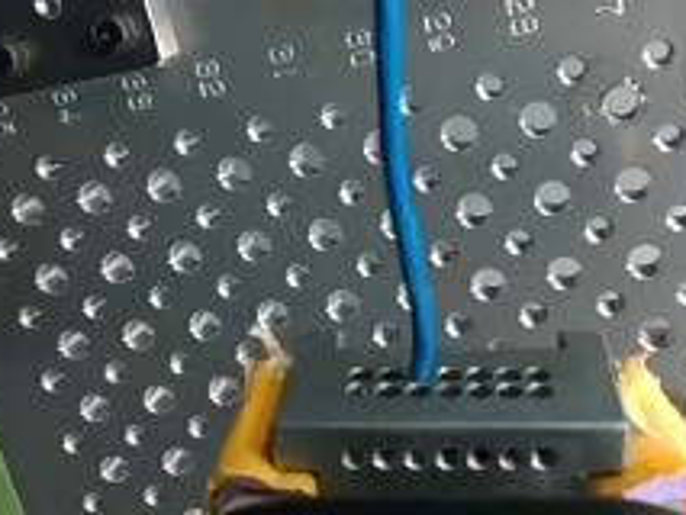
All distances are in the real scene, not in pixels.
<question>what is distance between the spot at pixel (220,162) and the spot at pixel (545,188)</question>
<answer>~8.4 centimetres</answer>
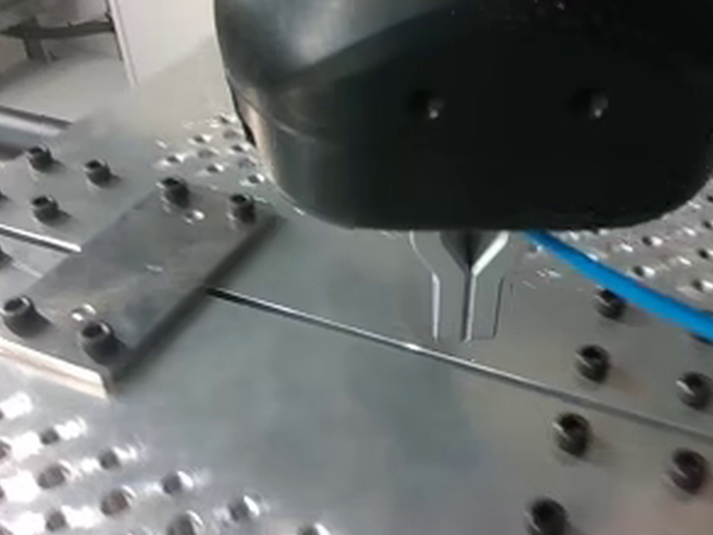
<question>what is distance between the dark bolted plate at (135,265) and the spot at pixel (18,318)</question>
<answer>~4.2 centimetres</answer>
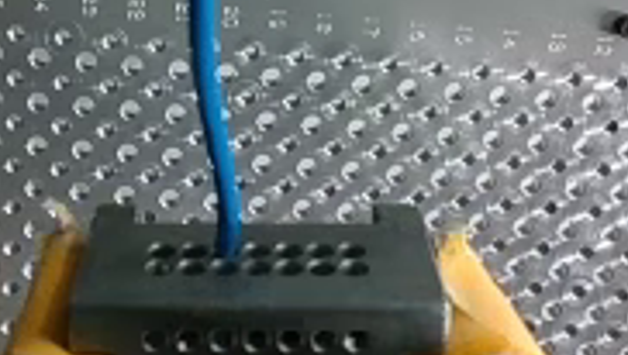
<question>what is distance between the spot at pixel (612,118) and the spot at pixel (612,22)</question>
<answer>~4.3 centimetres</answer>
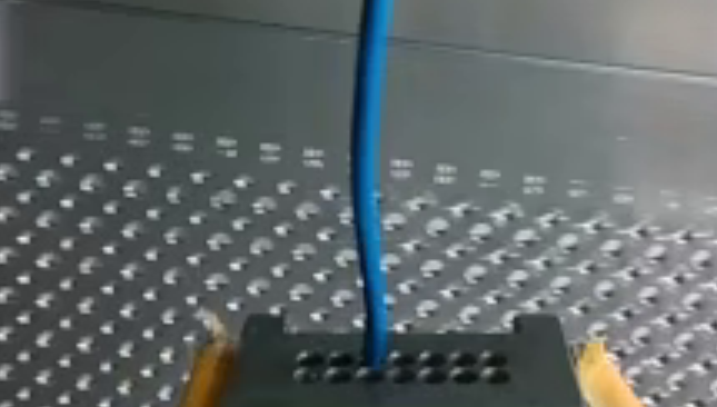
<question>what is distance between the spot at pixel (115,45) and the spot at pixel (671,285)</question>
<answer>~27.3 centimetres</answer>
